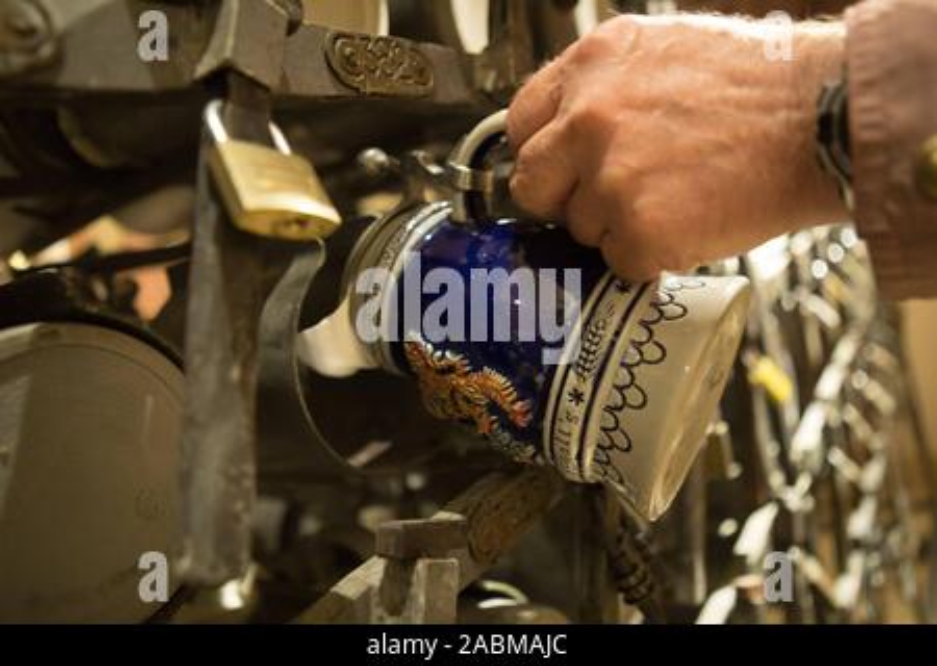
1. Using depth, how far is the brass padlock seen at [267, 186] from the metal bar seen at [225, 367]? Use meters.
0.068 m.
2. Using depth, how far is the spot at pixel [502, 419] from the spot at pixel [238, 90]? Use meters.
0.201 m.
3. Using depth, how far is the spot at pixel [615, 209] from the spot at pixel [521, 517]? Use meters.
0.185 m.
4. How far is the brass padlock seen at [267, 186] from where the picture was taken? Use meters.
0.568 m.
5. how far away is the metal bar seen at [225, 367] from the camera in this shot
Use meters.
0.573 m.
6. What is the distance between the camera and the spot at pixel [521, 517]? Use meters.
0.776 m.
